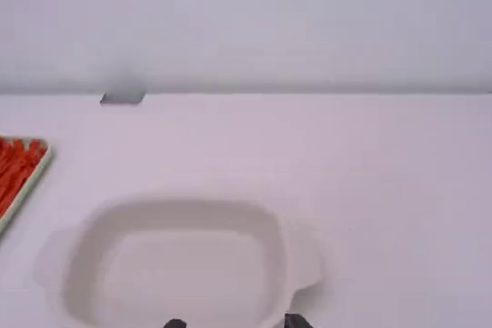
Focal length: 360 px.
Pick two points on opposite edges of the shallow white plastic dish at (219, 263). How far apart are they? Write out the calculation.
Real span ≈ 22.8 cm
Edge pixels: (44, 269), (320, 269)
Apparent span = 320 − 44 = 276 px
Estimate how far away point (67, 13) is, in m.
0.496
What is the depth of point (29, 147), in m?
0.454
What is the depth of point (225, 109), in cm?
51.4
